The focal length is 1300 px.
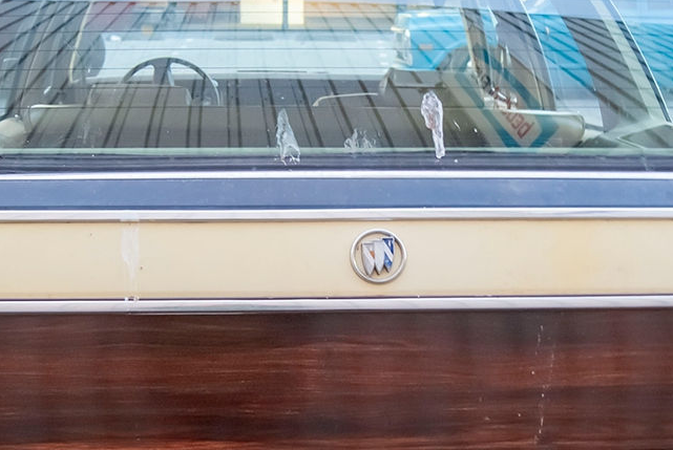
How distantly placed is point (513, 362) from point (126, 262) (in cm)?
58

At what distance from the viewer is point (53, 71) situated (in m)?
2.33

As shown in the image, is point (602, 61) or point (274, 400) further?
point (602, 61)

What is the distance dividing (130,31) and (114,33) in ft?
0.09

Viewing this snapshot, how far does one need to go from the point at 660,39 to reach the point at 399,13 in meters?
0.53

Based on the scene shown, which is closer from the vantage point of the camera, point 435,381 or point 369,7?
point 435,381

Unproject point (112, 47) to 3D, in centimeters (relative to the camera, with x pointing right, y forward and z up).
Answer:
(-40, 234, 32)

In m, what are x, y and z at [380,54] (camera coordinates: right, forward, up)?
(0.08, 2.36, 0.31)

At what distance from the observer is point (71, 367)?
1.84 metres

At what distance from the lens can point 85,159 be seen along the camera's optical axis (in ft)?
6.72

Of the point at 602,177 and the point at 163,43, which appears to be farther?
the point at 163,43

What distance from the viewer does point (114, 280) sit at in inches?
72.8

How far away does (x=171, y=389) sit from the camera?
1842 mm

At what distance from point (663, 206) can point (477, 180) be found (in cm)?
28

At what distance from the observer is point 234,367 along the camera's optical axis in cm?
184

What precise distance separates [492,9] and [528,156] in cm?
47

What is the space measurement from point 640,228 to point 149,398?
2.51ft

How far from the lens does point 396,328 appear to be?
1.84 metres

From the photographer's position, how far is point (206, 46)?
7.78ft

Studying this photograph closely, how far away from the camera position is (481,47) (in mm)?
2521

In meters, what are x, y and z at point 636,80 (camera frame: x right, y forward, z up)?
(0.59, 2.58, 0.29)
